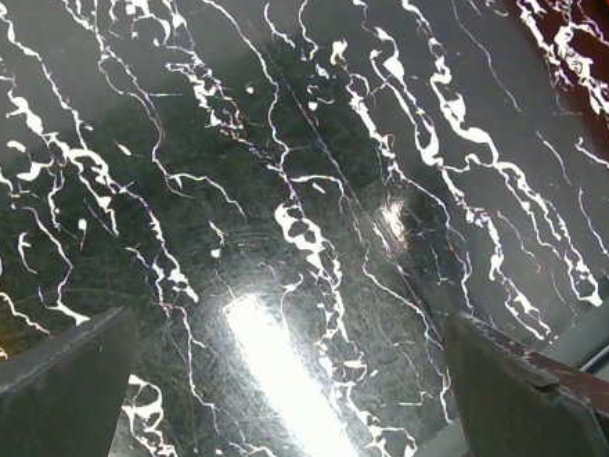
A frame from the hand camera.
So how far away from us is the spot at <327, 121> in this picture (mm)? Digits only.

418

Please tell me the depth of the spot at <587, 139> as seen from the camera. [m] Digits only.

0.478

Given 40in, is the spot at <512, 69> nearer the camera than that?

Yes

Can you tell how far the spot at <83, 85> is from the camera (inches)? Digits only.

14.8

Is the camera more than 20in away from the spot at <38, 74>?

No

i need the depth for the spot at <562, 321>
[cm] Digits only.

43.3

